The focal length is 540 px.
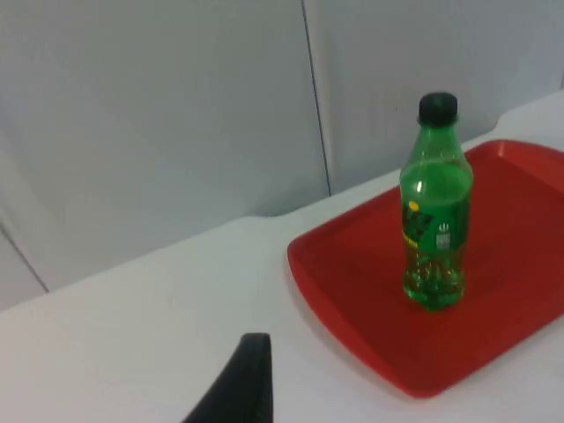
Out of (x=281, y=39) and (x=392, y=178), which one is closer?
(x=281, y=39)

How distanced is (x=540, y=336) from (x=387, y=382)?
157mm

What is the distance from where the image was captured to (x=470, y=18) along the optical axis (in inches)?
27.09

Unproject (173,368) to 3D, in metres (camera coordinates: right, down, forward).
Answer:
(-0.118, 0.155, 0.571)

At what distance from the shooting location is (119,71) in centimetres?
55.2

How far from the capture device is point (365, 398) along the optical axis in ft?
1.677

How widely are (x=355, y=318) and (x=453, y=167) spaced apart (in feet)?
0.639

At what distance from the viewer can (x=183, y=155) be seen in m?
0.641

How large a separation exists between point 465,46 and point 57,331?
24.42 inches

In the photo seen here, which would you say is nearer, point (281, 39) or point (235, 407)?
point (235, 407)

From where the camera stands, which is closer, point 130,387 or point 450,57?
point 130,387

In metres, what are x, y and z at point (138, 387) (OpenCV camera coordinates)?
(-0.151, 0.171, 0.561)

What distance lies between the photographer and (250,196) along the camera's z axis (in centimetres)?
71.9

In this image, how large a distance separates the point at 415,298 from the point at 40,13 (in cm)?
45.2

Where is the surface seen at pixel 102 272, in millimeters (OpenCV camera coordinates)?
(-234, 66, 697)

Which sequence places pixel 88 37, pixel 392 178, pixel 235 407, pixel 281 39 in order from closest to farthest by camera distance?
pixel 235 407, pixel 88 37, pixel 281 39, pixel 392 178

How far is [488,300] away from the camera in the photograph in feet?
1.864

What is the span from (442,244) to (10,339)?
0.501 metres

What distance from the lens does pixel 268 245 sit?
2.248 feet

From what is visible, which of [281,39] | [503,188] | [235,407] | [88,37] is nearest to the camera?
[235,407]

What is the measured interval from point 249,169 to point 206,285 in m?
0.157

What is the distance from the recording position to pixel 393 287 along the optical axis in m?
0.598

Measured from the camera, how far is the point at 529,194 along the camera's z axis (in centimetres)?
67.7
